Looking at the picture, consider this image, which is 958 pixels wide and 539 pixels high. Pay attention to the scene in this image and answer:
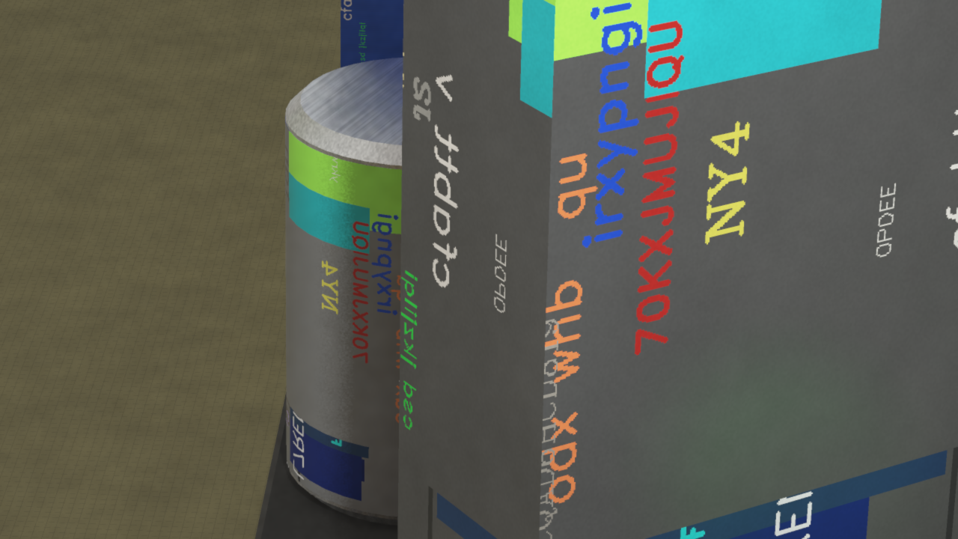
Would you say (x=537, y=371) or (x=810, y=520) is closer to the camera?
(x=537, y=371)

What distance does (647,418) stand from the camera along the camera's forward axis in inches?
27.51

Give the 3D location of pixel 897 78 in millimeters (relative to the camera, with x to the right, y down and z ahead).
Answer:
(89, -41, 703)

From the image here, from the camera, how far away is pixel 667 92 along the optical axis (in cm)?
67.0

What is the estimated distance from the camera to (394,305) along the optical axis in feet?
2.812

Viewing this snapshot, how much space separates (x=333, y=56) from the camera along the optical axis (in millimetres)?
3662

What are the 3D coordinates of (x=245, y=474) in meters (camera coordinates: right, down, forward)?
(-0.194, 0.170, 2.741)

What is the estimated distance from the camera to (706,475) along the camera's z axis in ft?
2.343

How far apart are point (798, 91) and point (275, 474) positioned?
0.895 feet

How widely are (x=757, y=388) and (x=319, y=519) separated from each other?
0.209 meters

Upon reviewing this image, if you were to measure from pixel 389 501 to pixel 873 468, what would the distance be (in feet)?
0.589

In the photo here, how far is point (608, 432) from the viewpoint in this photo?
0.694 meters

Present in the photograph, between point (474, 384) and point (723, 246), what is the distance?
0.061 meters

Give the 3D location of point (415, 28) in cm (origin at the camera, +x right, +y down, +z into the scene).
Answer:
(-1.3, -5.1, 69.5)

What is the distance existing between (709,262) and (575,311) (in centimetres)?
3.4

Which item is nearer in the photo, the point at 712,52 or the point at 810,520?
the point at 712,52

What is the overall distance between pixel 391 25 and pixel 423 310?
21.2 centimetres

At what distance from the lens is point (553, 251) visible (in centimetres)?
66.9

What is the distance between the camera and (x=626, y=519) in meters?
0.706

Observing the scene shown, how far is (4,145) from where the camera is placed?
3.401 meters
